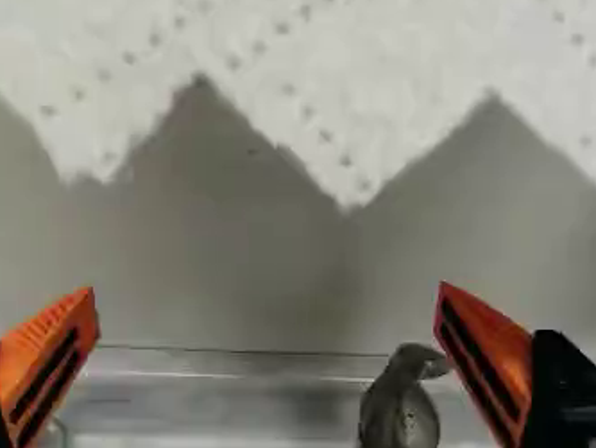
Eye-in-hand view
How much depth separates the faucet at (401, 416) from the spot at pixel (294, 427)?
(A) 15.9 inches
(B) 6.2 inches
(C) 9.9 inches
B
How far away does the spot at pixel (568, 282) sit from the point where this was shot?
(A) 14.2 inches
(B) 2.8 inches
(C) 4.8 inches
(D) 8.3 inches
A
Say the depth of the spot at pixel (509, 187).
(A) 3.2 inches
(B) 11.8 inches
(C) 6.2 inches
B
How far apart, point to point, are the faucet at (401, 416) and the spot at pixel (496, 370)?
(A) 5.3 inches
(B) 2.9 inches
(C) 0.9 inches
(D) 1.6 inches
A
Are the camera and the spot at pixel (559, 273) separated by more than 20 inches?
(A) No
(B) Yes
A
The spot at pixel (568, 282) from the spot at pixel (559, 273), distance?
0.6 inches.
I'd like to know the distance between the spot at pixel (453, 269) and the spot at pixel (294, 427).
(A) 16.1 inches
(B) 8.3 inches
B
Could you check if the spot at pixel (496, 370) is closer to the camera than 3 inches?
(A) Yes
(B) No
B
